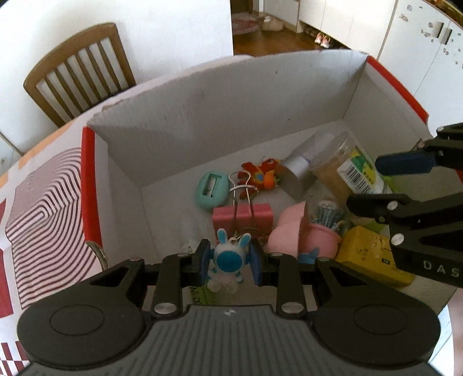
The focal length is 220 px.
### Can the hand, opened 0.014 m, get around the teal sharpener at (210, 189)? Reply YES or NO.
NO

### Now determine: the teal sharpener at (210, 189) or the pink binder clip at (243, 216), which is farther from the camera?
the teal sharpener

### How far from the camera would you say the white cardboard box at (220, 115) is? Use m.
0.18 m

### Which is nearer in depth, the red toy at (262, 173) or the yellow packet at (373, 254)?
the yellow packet

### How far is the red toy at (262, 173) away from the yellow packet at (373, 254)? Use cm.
13 cm

